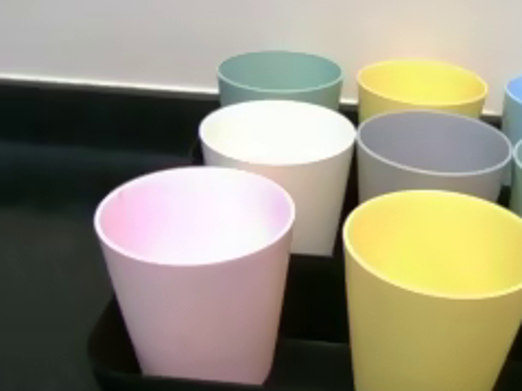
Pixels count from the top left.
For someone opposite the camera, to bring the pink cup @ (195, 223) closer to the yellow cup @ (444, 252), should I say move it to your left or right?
Left.
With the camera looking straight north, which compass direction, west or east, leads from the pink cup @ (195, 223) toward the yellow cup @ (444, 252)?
East.
